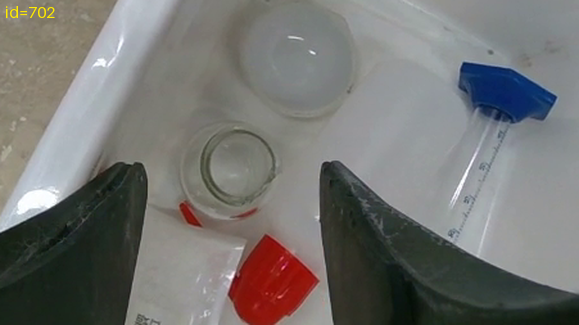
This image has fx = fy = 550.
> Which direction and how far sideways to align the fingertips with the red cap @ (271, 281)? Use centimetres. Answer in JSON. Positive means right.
{"right_cm": 1.4}
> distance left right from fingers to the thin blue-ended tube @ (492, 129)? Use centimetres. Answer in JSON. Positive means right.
{"right_cm": 13.9}
